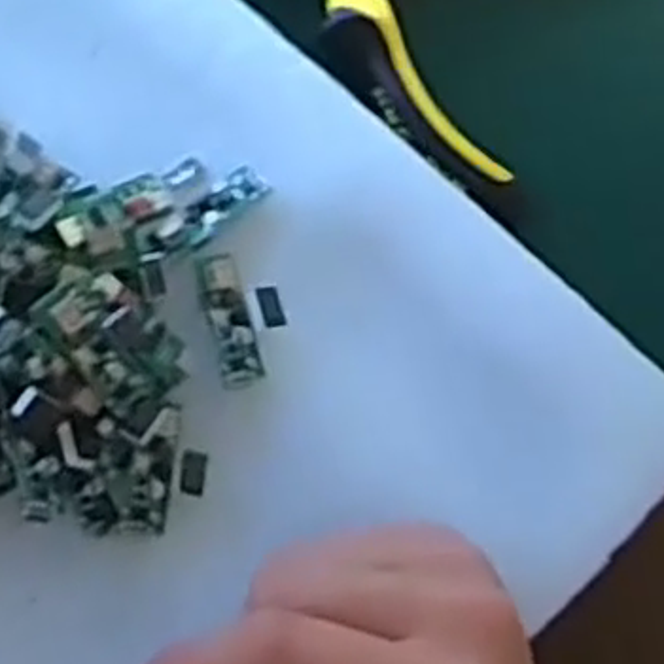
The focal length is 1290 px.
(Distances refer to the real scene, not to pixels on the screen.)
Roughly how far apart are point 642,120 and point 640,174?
1.9 cm

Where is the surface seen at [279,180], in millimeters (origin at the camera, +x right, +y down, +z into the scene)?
(-16, -46, 387)

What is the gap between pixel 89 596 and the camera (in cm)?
35.7

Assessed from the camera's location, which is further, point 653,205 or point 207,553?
point 653,205

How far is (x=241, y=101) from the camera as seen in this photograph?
393mm

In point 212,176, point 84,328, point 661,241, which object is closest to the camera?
point 84,328

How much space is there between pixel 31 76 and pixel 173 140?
0.156 ft

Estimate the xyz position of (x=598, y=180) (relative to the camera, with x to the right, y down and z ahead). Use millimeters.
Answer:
(87, -50, 431)

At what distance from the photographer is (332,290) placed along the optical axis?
1.248 feet

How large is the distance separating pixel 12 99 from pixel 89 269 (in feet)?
0.212

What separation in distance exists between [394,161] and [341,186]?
0.061ft

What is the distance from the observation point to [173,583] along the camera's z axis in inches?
14.30

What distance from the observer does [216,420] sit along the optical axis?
1.214ft

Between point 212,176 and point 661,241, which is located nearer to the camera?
point 212,176

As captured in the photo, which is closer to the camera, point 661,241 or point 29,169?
point 29,169

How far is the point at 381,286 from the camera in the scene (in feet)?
1.258

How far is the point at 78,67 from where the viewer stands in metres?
0.389

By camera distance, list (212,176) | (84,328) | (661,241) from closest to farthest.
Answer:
(84,328) → (212,176) → (661,241)

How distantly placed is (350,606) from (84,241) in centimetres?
12.7

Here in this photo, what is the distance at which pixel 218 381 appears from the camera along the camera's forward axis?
0.371m

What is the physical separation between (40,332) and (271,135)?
0.098 m

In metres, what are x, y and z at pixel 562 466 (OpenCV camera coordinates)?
(0.068, 0.039, 0.385)

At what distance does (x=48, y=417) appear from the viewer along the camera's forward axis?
34.8 centimetres
